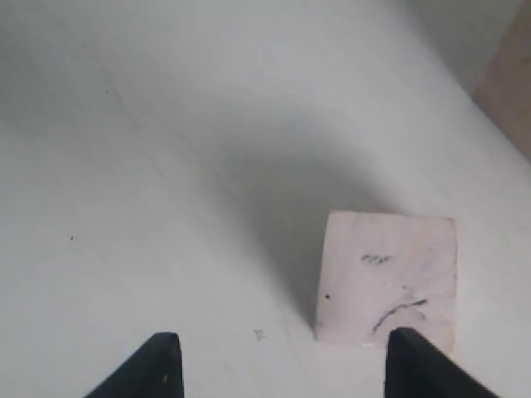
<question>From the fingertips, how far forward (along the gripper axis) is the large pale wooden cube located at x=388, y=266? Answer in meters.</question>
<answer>0.039 meters.</answer>
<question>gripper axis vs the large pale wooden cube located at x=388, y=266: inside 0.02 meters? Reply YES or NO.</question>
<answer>NO.</answer>
